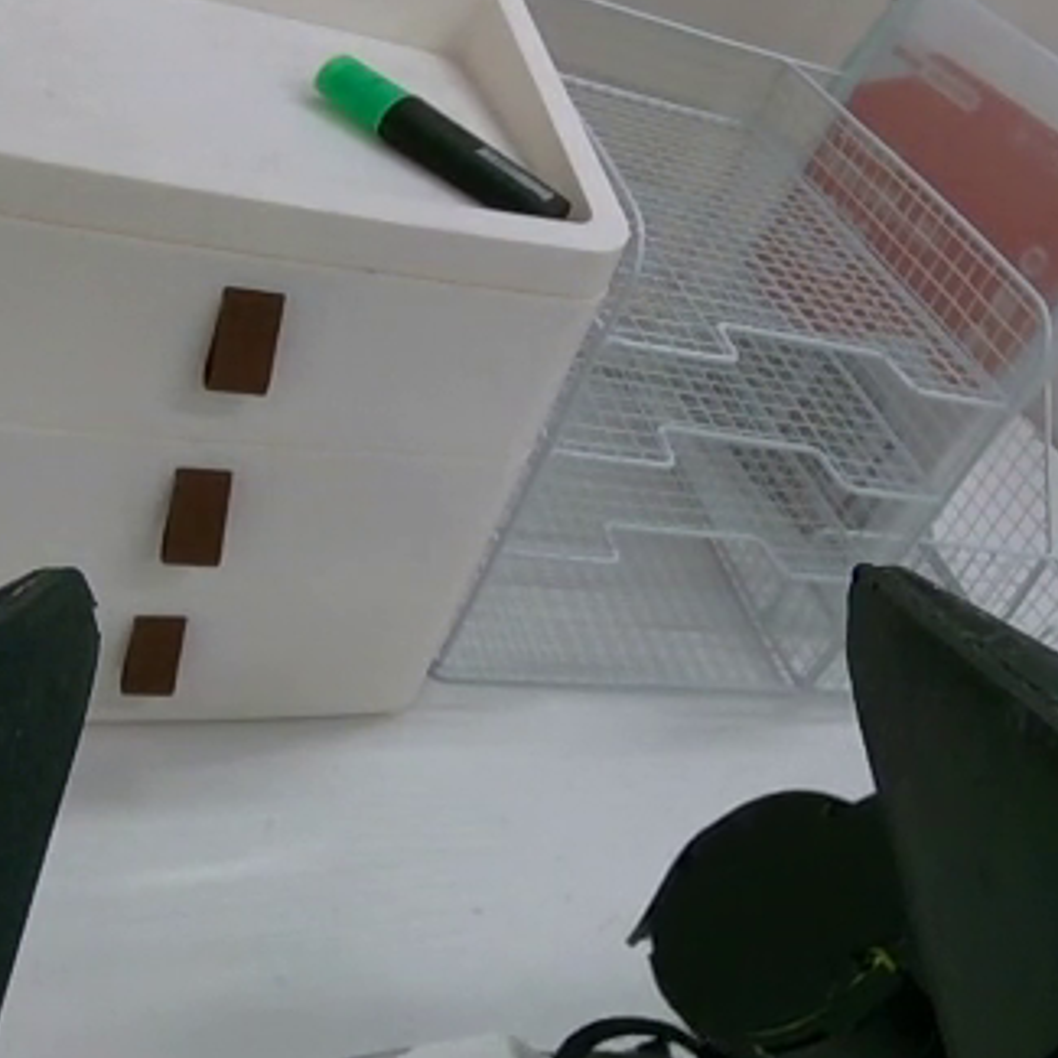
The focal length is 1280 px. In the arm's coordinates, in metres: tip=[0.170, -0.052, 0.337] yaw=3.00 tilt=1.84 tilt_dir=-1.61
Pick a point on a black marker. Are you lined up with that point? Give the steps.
Black marker: at (366, 96)
Going straight down, the gripper lands: below the image
Gap right in the image: about -0.023 m
Gap up in the image: about 0.348 m
Image right, in the arm's axes = (cos(yaw), sin(yaw)) = (cos(3.00), sin(3.00)) = (-0.990, 0.141)
Image up, in the arm's axes = (-sin(yaw), cos(yaw)) = (-0.141, -0.990)
Move = gap right * image right + gap up * image up = -0.023 * (-0.990, 0.141) + 0.348 * (-0.141, -0.990) = (-0.026, -0.348) m
Target = tip + move = (0.170, -0.052) + (-0.026, -0.348) = (0.144, -0.400) m
Distance to move = sqrt((-0.026)^2 + (-0.348)^2) = 0.349 m
Lined up (within 0.02 m)? 0.349 >= 0.02, so no
